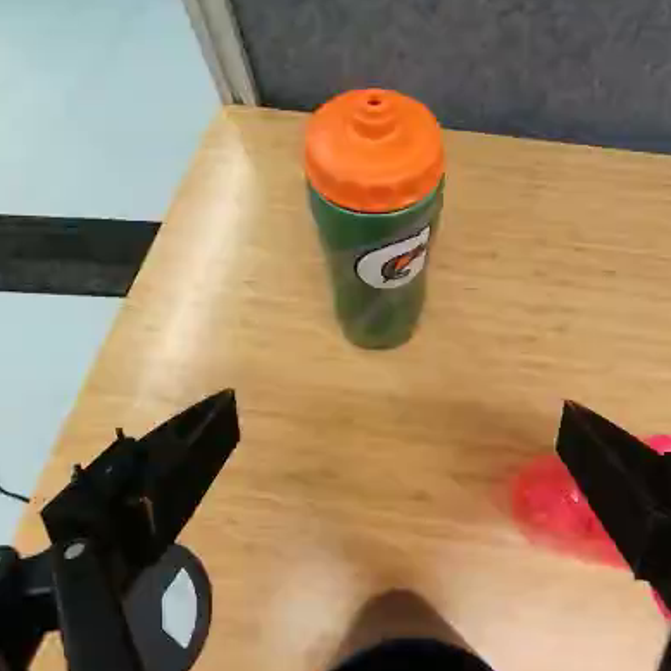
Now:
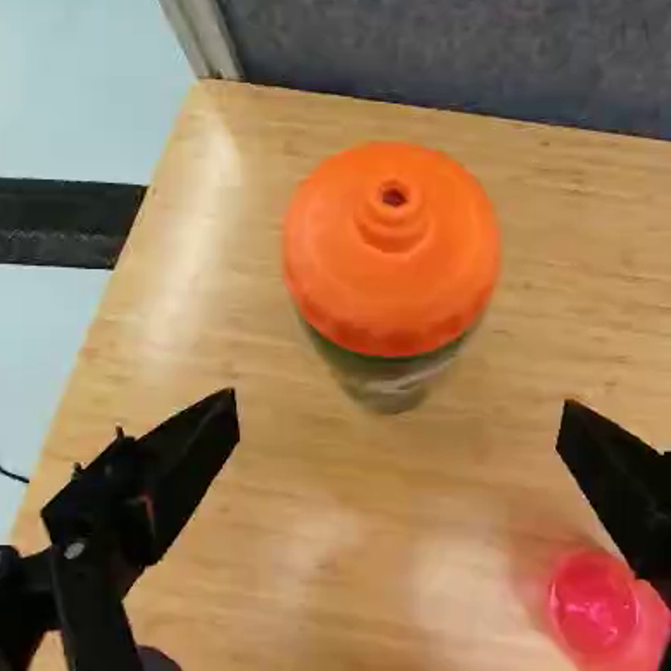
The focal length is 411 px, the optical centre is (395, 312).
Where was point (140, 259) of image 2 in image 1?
[170, 233]
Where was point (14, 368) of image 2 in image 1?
[22, 389]
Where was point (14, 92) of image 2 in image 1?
[40, 140]
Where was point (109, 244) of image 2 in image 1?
[123, 273]
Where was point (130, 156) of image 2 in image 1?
[145, 194]
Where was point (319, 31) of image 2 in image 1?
[323, 58]
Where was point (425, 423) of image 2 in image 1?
[413, 357]
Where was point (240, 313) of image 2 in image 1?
[255, 273]
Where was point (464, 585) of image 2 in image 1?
[449, 489]
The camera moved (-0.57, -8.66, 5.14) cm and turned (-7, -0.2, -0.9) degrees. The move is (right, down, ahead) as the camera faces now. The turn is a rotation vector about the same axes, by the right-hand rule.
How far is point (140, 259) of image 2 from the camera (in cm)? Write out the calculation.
In image 1: (170, 233)
Lens distortion: small
With the camera's turn undone = (170, 233) rotated by (7, 0.2, 0.9) degrees = (166, 176)
Shift in y = 176 - 259 = -83 px
Pixels from centre = 176 - 312 = -136 px
Depth = (focal length * move down - pixels from centre * move ahead) / shift = (411 * (-8.66) - (-136) * 5.14) / (-83) = (-3559.26 - (-699.04)) / (-83) = -2860.22 / (-83) = 34.5 cm
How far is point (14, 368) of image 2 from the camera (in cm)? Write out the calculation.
In image 1: (22, 389)
Lens distortion: small
With the camera's turn undone = (22, 389) rotated by (7, 0.2, 0.9) degrees = (29, 332)
Shift in y = 332 - 368 = -36 px
Pixels from centre = 332 - 312 = 20 px
Depth = (focal length * move down - pixels from centre * move ahead) / shift = (411 * (-8.66) - 20 * 5.14) / (-36) = (-3559.26 - 102.8) / (-36) = -3662.06 / (-36) = 101.7 cm
